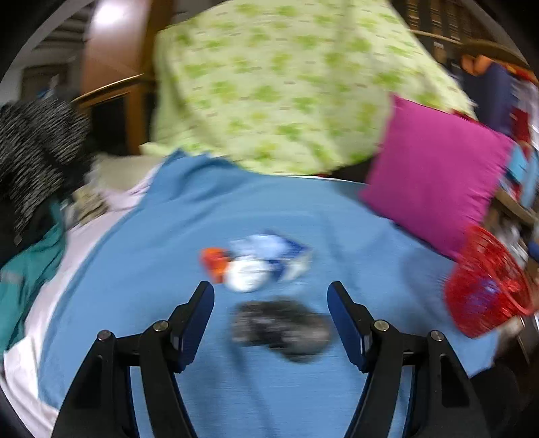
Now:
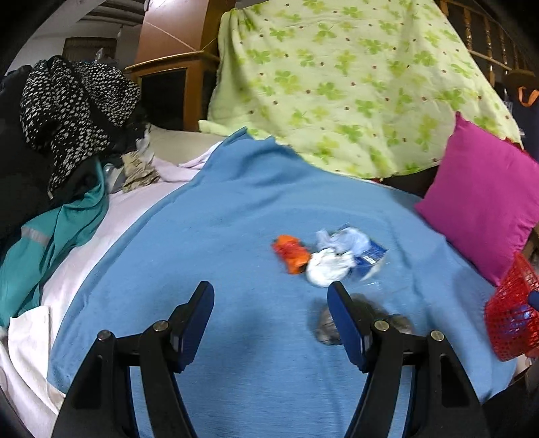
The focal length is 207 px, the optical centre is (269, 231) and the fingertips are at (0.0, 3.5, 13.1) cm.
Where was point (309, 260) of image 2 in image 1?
[231, 269]
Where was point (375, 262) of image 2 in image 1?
[292, 262]
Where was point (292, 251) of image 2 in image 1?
[216, 262]
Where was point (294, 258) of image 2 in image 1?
[219, 268]
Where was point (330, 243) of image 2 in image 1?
[250, 249]
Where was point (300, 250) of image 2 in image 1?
[224, 260]
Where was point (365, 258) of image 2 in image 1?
[281, 260]
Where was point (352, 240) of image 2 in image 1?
[266, 245]
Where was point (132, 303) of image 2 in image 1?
[92, 323]
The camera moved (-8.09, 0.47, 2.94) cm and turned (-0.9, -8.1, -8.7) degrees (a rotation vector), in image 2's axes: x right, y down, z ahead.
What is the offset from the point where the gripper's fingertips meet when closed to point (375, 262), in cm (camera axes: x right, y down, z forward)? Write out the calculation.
Same point in image 1: (292, 262)
Lens distortion: too large to triangulate
Estimated depth ≈ 27.1 cm
Right of the camera ≈ 15.5 cm
Down from the camera ≈ 4.5 cm
From the fingertips = (right, down, depth) - fingertips = (15.5, 4.5, 27.1) - (0.0, 3.5, 13.1) = (15.5, 1.0, 14.0) cm
Would the fingertips close on that exact spot? no
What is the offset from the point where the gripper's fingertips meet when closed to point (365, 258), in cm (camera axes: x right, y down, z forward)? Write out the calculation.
Same point in image 1: (281, 260)
Lens distortion: too large to triangulate
Estimated depth ≈ 27.6 cm
Right of the camera ≈ 13.9 cm
Down from the camera ≈ 4.0 cm
From the fingertips = (right, down, depth) - fingertips = (13.9, 4.0, 27.6) - (0.0, 3.5, 13.1) = (13.9, 0.5, 14.5) cm
Would the fingertips close on that exact spot? no
